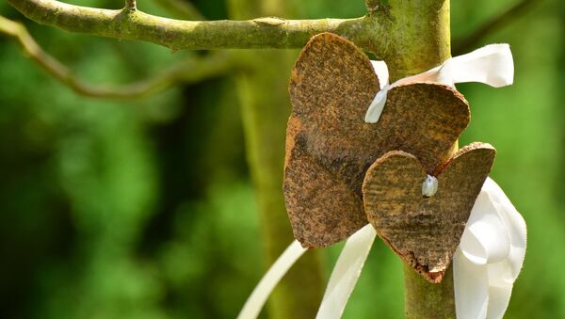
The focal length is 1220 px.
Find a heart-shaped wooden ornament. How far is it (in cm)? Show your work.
Location: (353, 140)
Opposite edges: (291, 223), (410, 84)
Apparent size = sqrt((410 - 291)^2 + (223 - 84)^2) = 183 px
Real size: about 7.5 cm
Depth = focal length * real size / apparent size = 1220 * 7.5 / 183 = 50.0 cm
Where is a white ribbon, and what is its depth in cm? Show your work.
Location: (453, 73)
Opposite edges: (374, 98), (511, 58)
Apparent size = sqrt((511 - 374)^2 + (98 - 58)^2) = 143 px
Real size: about 6.0 cm
Depth = focal length * real size / apparent size = 1220 * 6.0 / 143 = 51.2 cm
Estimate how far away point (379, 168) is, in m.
0.488
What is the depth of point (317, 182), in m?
0.503
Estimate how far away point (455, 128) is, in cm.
50.1
